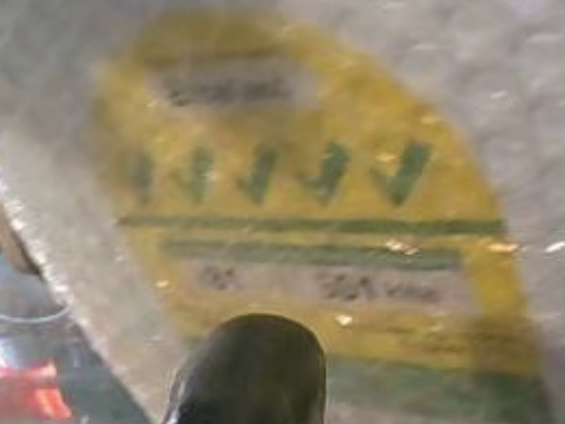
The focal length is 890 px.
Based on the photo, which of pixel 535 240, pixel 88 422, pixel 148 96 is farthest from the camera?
pixel 88 422

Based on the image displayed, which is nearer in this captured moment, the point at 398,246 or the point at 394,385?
the point at 398,246

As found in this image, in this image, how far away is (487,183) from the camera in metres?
0.124

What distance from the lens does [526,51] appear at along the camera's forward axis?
0.110 m

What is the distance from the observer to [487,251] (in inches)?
5.15

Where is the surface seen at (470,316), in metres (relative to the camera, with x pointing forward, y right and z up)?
(0.140, 0.031, -0.017)

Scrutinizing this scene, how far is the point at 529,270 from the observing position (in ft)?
0.424

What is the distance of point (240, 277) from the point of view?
0.544 ft

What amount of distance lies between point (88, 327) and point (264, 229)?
0.071 m

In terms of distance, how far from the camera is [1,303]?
0.604 meters

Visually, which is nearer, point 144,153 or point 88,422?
point 144,153

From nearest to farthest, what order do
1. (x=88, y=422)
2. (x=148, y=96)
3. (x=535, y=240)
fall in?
(x=535, y=240) < (x=148, y=96) < (x=88, y=422)

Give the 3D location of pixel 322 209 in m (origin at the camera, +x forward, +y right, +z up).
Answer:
(0.144, 0.007, 0.000)

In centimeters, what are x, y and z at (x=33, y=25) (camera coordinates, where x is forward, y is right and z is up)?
(15.7, -4.0, 3.1)

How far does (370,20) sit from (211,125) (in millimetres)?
37

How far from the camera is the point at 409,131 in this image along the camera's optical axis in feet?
0.414

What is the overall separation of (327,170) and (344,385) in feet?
0.167

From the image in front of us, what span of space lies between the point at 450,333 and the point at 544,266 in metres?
0.024

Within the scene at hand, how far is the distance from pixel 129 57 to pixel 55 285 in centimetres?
7.3

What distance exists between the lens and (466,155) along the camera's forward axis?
123 millimetres

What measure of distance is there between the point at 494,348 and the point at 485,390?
0.037 feet

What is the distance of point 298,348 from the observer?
0.098 m
